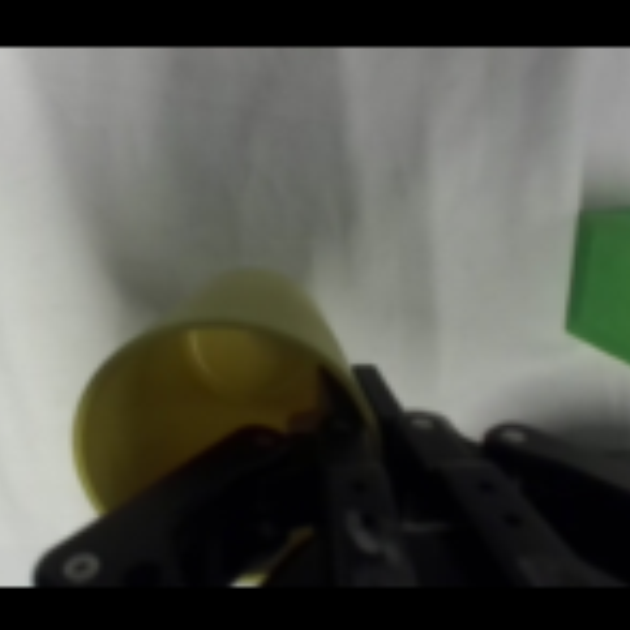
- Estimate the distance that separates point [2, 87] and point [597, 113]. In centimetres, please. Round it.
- 23 centimetres.
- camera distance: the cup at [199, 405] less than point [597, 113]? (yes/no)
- Yes.
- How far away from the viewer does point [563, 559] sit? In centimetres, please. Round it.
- 8 centimetres.
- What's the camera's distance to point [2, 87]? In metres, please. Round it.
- 0.19 metres.
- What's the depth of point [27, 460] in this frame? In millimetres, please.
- 229 millimetres.
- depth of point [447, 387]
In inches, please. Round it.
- 10 inches.
